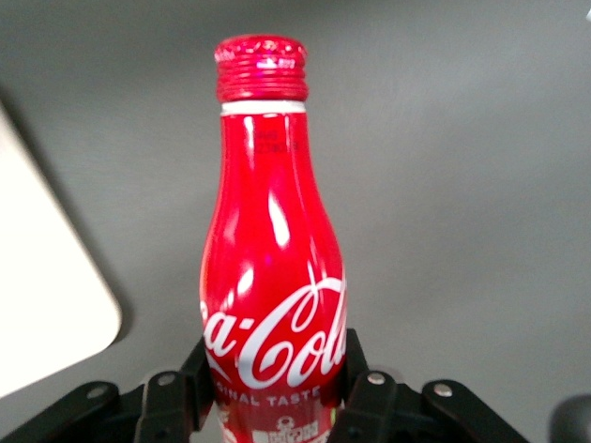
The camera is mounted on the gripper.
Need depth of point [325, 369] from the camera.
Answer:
122 millimetres.
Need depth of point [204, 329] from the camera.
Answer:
126 millimetres.
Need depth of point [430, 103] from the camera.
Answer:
330 millimetres.
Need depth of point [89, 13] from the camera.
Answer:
303 millimetres.
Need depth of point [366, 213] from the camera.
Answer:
342 millimetres.
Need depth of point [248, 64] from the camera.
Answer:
107 millimetres.
